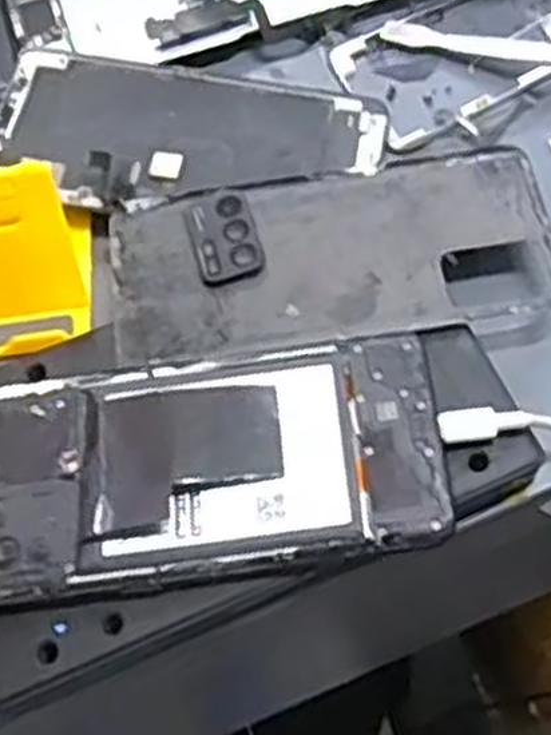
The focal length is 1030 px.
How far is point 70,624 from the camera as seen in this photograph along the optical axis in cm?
31.7

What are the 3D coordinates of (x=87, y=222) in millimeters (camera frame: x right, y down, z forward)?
(-72, -56, 399)

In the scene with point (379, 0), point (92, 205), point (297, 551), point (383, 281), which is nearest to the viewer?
point (297, 551)

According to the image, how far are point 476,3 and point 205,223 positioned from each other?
169 mm

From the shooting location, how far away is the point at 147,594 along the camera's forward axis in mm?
314

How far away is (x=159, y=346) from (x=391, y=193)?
101 millimetres

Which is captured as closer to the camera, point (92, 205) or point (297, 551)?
point (297, 551)

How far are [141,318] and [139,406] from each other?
0.039m

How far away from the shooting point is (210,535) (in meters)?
0.314

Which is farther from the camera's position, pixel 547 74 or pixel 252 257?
pixel 547 74

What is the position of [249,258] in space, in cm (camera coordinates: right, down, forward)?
(-0.9, -3.9, 36.4)

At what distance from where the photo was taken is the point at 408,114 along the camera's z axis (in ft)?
1.363

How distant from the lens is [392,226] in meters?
0.366

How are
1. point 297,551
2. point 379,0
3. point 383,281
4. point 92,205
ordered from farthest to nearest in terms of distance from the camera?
1. point 379,0
2. point 92,205
3. point 383,281
4. point 297,551

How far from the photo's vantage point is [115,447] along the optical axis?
1.081ft

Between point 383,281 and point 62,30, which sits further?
point 62,30

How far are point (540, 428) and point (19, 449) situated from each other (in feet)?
0.540

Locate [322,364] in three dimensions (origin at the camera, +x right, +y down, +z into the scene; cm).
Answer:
(1.6, -0.1, 33.7)

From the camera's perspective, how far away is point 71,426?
335 mm

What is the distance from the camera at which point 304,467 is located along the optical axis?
1.053 ft

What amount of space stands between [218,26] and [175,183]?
8.4 centimetres

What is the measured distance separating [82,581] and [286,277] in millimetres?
122

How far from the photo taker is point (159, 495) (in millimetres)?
321
